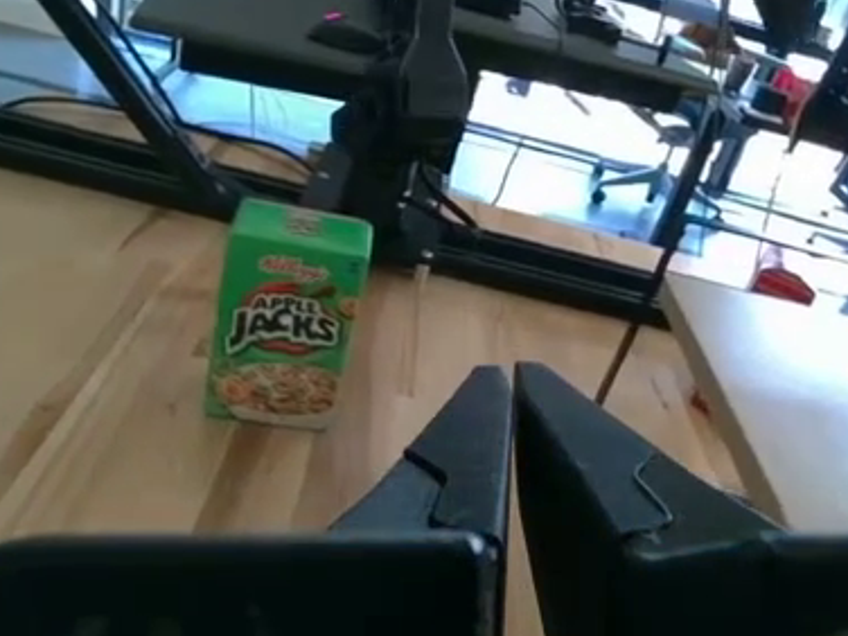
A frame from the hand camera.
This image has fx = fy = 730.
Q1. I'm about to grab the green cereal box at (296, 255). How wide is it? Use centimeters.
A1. Around 7.3 centimeters

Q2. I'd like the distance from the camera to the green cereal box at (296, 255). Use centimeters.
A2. Around 37.7 centimeters

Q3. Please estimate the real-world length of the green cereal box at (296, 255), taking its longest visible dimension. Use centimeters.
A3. Around 12.6 centimeters

